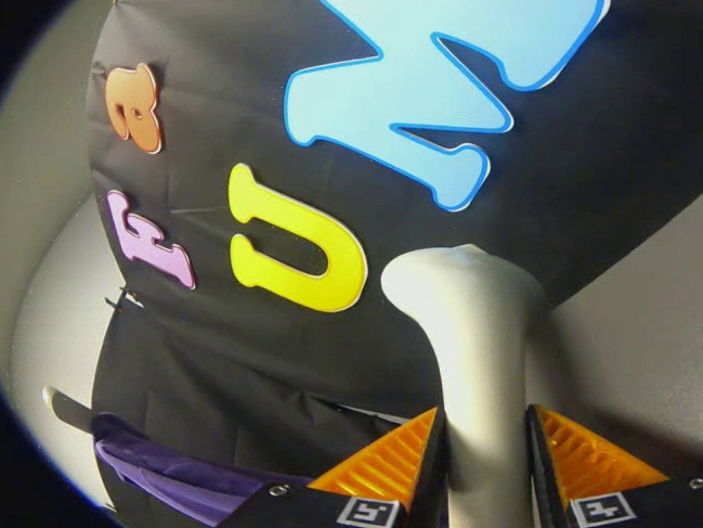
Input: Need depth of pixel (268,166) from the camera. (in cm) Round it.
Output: Around 55 centimetres.
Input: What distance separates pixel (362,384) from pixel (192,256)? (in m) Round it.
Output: Approximately 0.56 metres.
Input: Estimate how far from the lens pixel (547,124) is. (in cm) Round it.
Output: Roughly 32 centimetres from the viewpoint.
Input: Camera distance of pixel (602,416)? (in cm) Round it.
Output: 14 centimetres, roughly.
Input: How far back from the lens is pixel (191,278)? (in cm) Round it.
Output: 93 centimetres, roughly.
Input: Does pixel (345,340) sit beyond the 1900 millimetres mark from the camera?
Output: no
